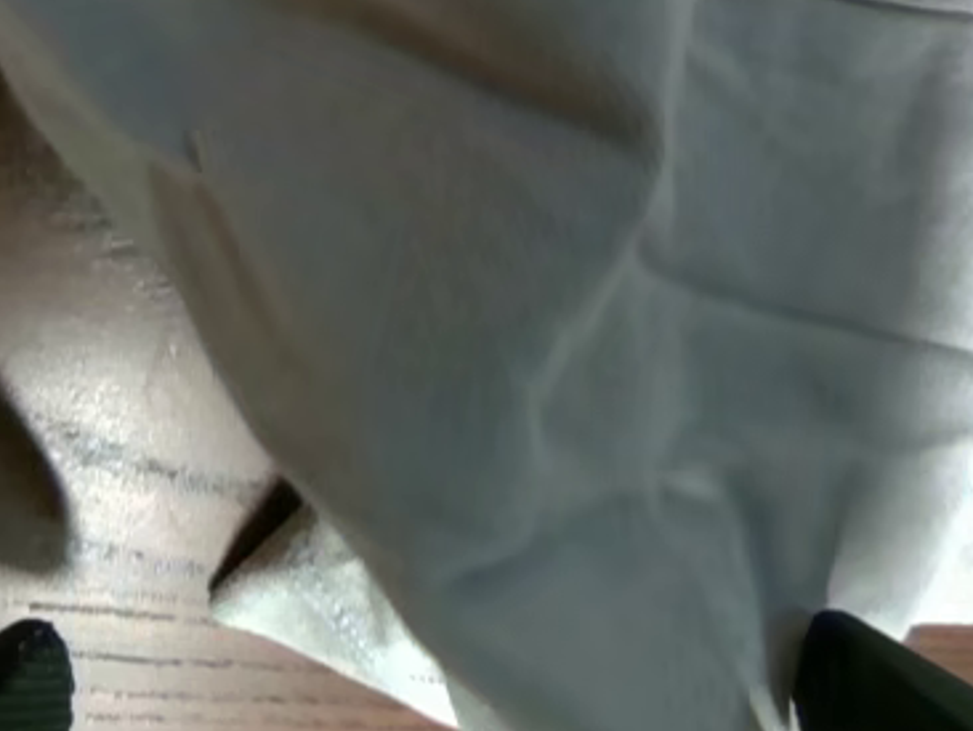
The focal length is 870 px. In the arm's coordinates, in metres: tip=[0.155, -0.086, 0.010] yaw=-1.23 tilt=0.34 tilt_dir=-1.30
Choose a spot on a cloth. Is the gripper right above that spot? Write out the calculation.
Cloth: pixel (684, 195)
Going straight down, the gripper lands at: (360, 552)
Offset right in the image ≈ 0.043 m
Offset up in the image ≈ 0.043 m
Image right, in the arm's axes = (cos(yaw), sin(yaw)) = (cos(-1.23), sin(-1.23)) = (0.334, -0.942)
Image up, in the arm's axes = (-sin(yaw), cos(yaw)) = (0.942, 0.334)
Move = offset right * image right + offset up * image up = 0.043 * (0.334, -0.942) + 0.043 * (0.942, 0.334) = (0.055, -0.026) m
Target = tip + move = (0.155, -0.086) + (0.055, -0.026) = (0.210, -0.112) m
Distance to move = sqrt(0.055^2 + (-0.026)^2) = 0.061 m
Lined up (within 0.02 m)? 0.061 >= 0.02, so no
